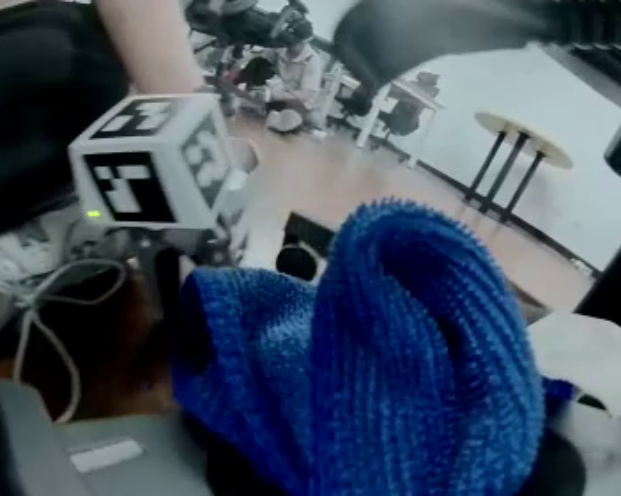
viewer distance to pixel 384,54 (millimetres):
73
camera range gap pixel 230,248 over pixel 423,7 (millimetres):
159
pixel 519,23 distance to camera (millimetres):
47
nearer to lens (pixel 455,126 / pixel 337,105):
pixel 455,126
